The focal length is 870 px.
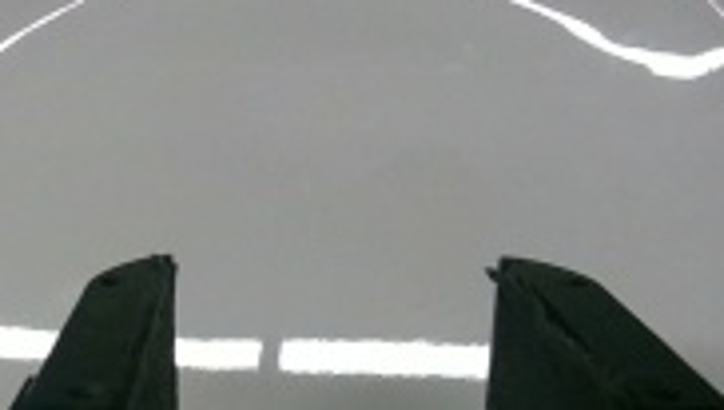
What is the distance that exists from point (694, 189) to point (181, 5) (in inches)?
4.91

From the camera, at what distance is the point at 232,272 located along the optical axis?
0.169 meters

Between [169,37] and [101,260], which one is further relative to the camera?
[169,37]

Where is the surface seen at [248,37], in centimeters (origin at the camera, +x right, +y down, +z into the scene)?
(-2.8, -4.0, 20.9)

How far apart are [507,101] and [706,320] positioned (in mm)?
63

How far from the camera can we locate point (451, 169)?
184 mm

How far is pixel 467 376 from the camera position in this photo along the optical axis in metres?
0.156

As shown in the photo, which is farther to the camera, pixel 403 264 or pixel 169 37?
pixel 169 37

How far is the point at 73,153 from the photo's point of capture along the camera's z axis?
7.40 inches

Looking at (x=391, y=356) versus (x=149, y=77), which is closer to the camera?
(x=391, y=356)

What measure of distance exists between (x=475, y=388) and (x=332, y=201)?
4.9cm

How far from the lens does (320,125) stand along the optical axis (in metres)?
0.192

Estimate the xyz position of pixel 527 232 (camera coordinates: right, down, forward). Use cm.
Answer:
(3.2, 0.6, 17.4)

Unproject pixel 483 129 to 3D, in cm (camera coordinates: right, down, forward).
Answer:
(2.5, -1.6, 19.1)

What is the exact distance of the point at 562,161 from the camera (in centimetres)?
18.5

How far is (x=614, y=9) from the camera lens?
202mm

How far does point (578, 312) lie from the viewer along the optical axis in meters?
0.079

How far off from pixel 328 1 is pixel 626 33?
69 mm

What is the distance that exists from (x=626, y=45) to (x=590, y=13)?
0.041 feet

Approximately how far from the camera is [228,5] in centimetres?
21.5

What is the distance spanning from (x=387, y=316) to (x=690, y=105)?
7.6 cm
